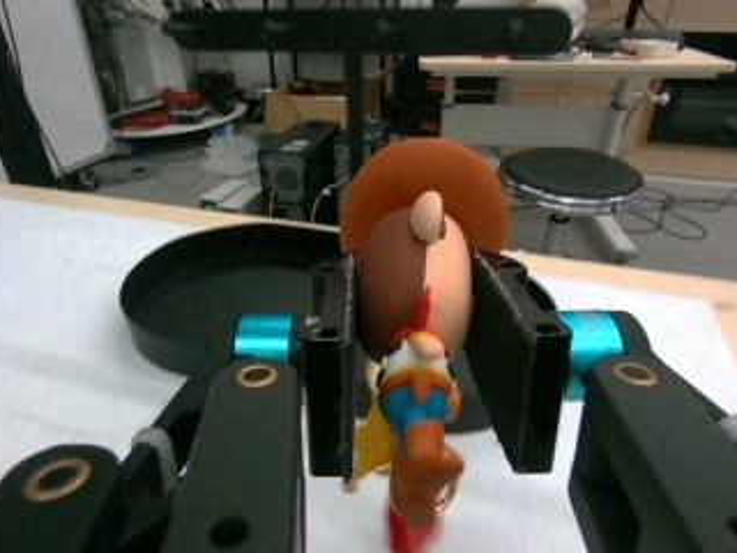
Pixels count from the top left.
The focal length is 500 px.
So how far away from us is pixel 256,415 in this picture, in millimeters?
58 mm
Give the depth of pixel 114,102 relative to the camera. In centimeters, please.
267.0 cm
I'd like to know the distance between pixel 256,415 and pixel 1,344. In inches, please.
14.4 in
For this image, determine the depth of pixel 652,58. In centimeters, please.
129.8 cm
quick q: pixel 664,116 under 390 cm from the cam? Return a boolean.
true
